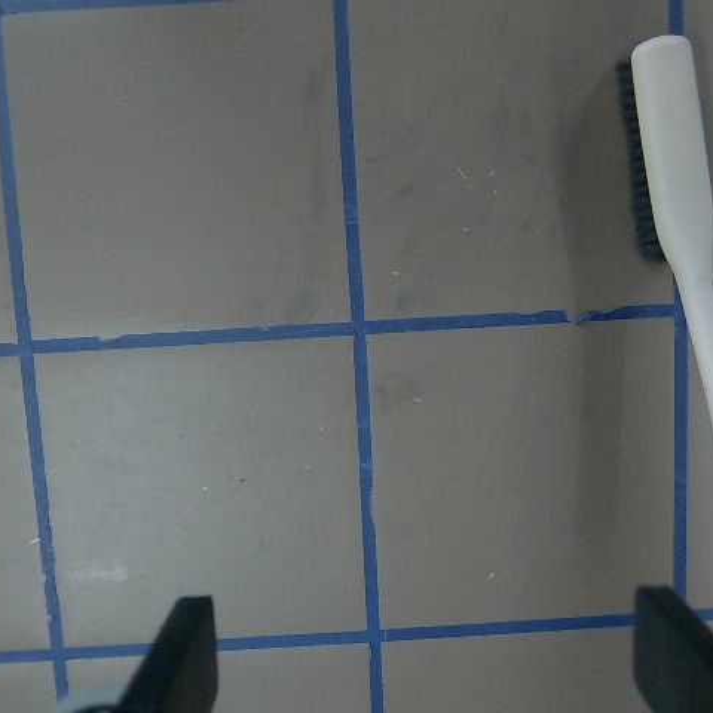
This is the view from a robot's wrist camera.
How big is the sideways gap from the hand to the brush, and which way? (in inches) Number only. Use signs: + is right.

7.2

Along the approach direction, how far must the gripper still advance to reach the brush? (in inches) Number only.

11.9

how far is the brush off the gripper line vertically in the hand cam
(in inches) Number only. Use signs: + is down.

-4.8

